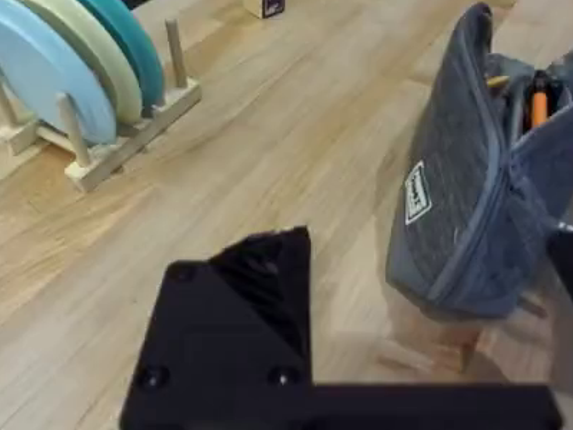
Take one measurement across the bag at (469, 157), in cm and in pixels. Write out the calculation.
Physical span ≈ 10.0 cm
Opposite edges: (414, 136), (570, 198)
Span in pixels = √((570 - 414)² + (198 - 136)²) = 168 px
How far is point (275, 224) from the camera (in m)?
0.341
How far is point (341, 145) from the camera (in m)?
0.397
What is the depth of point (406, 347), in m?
0.289
